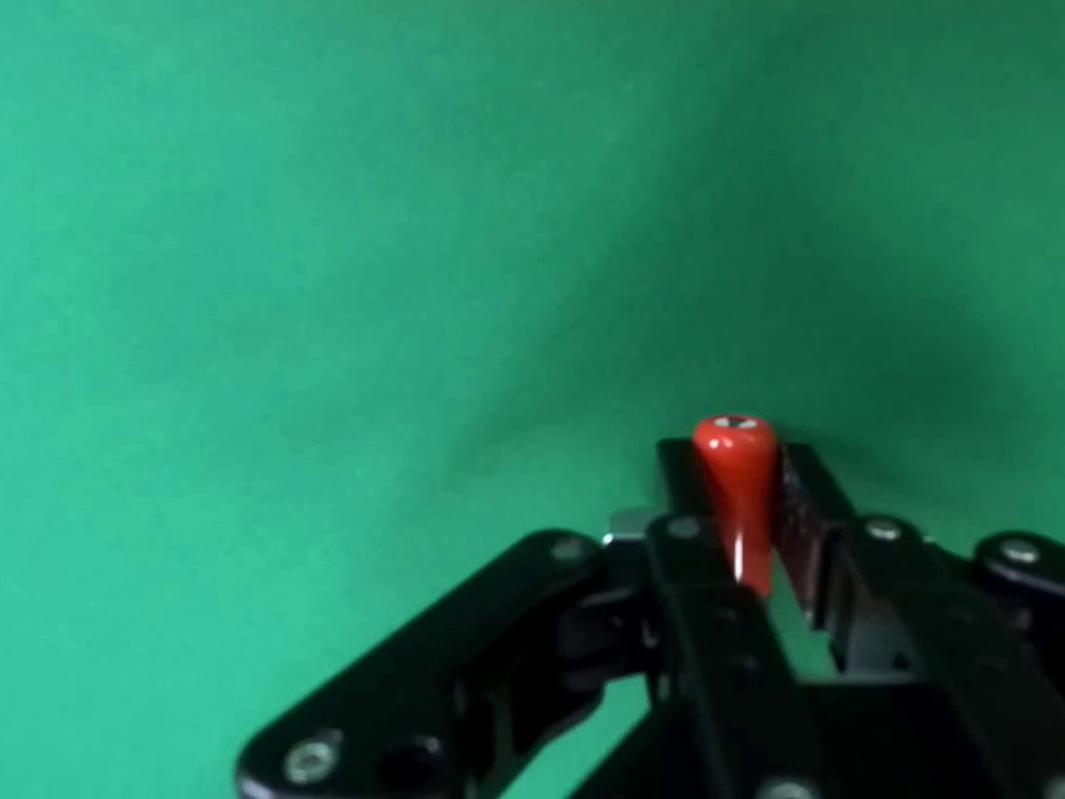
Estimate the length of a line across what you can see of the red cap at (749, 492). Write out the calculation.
Physical size ≈ 3.4 cm
Endpoints: (727, 414), (771, 570)
Size in the image = √((771 − 727)² + (570 − 414)²) = 162 px
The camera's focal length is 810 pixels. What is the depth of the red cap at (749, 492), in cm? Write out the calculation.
Depth = focal length × physical size / size in the image = 810 × 3.4 / 162 = 17.0 cm
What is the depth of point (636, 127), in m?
0.163
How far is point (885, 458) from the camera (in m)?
0.175
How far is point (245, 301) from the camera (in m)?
0.177
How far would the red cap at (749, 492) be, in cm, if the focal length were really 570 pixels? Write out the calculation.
Depth = focal length × physical size / size in the image = 570 × 3.4 / 162 = 12.0 cm
